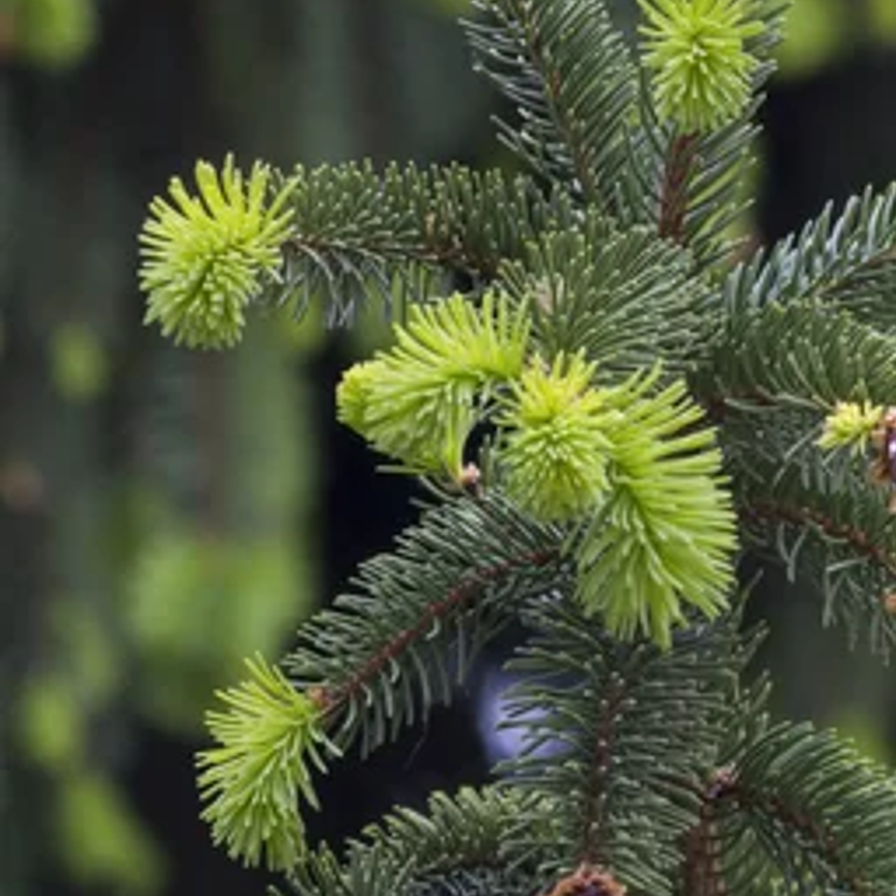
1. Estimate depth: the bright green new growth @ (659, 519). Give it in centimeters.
80.2 cm.
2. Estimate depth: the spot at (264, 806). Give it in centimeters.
85.9 cm.
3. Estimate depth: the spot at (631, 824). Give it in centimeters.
85.4 cm.
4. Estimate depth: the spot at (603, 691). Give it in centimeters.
85.6 cm.
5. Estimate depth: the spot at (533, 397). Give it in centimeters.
79.7 cm.
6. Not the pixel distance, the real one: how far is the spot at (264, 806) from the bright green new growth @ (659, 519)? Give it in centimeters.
10.8 cm.
